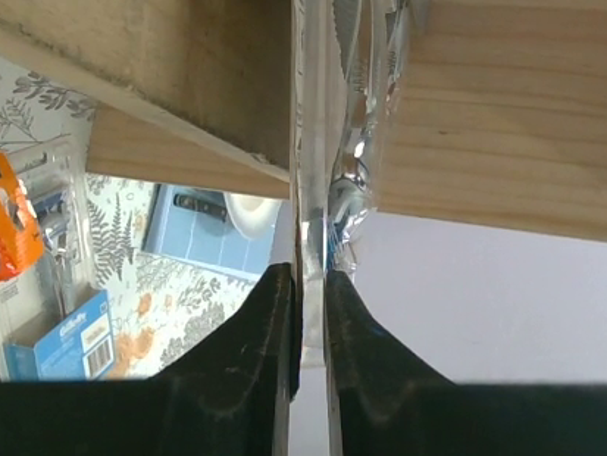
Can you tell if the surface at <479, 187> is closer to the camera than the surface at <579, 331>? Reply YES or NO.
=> YES
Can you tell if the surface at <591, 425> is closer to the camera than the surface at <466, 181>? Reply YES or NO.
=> YES
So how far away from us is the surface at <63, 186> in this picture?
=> 41.2 cm
